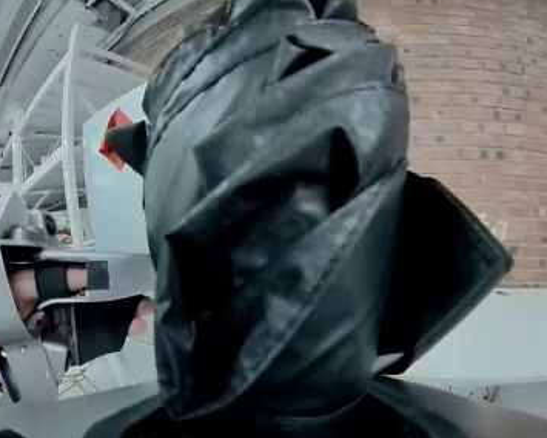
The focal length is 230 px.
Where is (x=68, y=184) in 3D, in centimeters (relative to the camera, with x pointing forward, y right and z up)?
(71.6, -75.8, 15.1)

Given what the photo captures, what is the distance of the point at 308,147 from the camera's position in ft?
0.191

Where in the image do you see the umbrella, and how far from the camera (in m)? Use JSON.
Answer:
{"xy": [282, 192], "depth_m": 0.061}

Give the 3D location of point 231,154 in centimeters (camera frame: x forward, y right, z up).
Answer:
(6.2, -1.1, 1.7)

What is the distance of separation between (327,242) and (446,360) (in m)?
0.658

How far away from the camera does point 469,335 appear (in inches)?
19.88

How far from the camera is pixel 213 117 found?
6.6 centimetres

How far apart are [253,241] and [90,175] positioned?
0.928 metres

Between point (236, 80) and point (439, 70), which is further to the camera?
point (439, 70)

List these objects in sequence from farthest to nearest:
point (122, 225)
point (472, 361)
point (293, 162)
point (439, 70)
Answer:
point (439, 70), point (122, 225), point (472, 361), point (293, 162)

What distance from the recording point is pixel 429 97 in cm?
82.9

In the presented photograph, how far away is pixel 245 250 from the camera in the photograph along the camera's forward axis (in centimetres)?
6.4

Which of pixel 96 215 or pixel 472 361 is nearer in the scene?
pixel 472 361

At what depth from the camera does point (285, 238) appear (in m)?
0.062

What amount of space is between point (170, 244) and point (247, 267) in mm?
23

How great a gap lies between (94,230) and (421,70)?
1433 millimetres

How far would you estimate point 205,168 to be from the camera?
0.064m

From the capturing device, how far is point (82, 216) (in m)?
0.769
